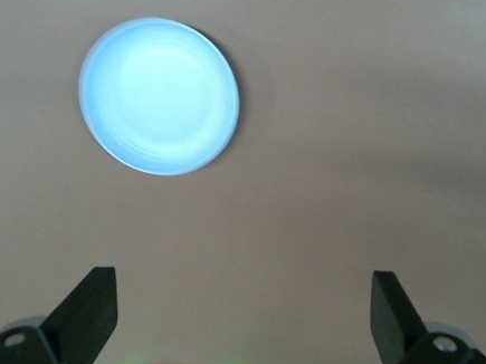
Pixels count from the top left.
fingertips to the blue plate at (158, 85), forward component along the gripper's pointing direction only, in m?
approx. 0.407m
Looking at the image, does the blue plate at (158, 85) sit to the right of the end effector? Return a boolean.
false
Vertically, in the tool's frame, how far is it from the tool tip's line to the blue plate at (158, 85), in m?
0.087m up
